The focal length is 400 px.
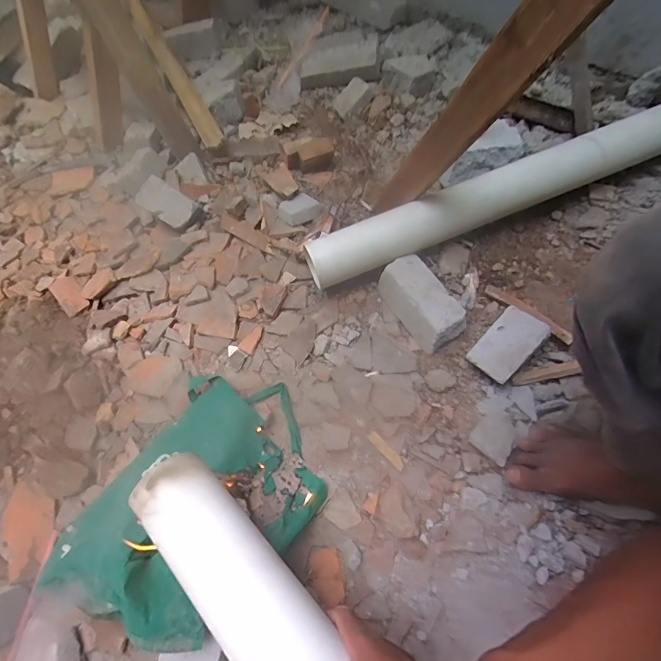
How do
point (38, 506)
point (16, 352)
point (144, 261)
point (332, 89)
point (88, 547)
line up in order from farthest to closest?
point (332, 89) → point (144, 261) → point (16, 352) → point (38, 506) → point (88, 547)

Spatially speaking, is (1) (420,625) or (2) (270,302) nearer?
(1) (420,625)

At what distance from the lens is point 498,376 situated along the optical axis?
614mm

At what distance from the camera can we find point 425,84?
98.5cm

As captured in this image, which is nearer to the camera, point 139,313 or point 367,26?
point 139,313

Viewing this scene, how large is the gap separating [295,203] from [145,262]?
33.9cm

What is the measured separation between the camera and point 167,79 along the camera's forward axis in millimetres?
1095

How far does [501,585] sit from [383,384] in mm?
316

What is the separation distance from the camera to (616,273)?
26.6 centimetres

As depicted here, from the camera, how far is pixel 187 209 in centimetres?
88.8

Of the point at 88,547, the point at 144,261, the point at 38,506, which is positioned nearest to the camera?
the point at 88,547

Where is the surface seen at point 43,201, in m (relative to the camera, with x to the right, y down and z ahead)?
(-0.705, -0.318, 0.995)

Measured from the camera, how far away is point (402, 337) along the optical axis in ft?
2.339

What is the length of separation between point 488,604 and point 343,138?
3.208 feet

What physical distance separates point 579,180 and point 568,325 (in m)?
0.285

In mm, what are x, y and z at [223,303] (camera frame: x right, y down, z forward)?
(-209, -53, 788)

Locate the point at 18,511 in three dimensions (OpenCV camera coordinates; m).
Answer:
(-0.493, 0.286, 0.638)

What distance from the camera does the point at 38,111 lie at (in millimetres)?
1155

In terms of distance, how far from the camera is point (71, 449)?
26.95 inches

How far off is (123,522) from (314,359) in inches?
14.62

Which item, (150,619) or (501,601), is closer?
(150,619)

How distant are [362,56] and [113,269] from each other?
80.5cm

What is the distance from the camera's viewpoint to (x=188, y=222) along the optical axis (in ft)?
2.937
